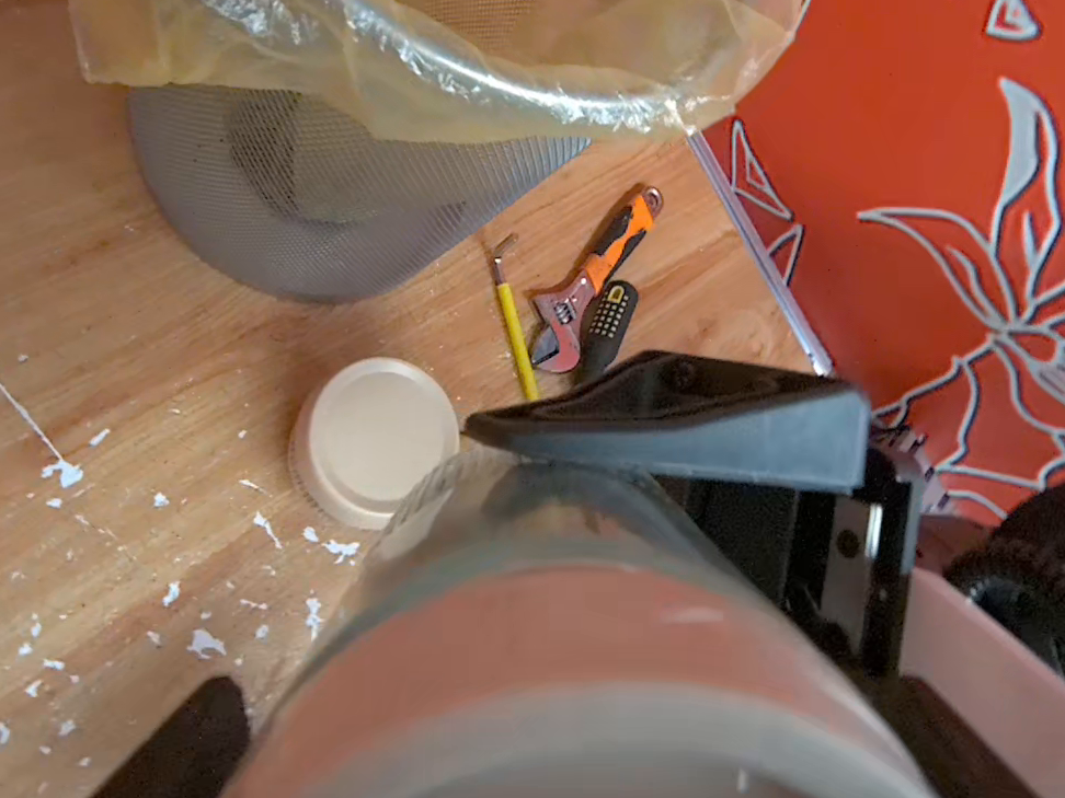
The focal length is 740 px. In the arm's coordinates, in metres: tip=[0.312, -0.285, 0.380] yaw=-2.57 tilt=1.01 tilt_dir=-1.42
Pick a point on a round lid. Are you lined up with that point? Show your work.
Round lid: at (376, 432)
Spot straight below the gripper: (172, 667)
Offset right in the picture ≈ 0.065 m
Offset up in the picture ≈ 0.103 m
Picture right, in the arm's axes = (cos(yaw), sin(yaw)) = (cos(-2.57), sin(-2.57)) = (-0.841, -0.541)
Picture up, in the arm's axes = (-sin(yaw), cos(yaw)) = (0.541, -0.841)
Move = offset right × picture right + offset up × picture up = 0.065 × (-0.841, -0.541) + 0.103 × (0.541, -0.841) = (0.001, -0.122) m
Target = tip + move = (0.312, -0.285) + (0.001, -0.122) = (0.313, -0.407) m
Distance to move = √(0.001² + (-0.122)²) = 0.122 m
Lined up (within 0.02 m)? 0.122 ≥ 0.02, so no
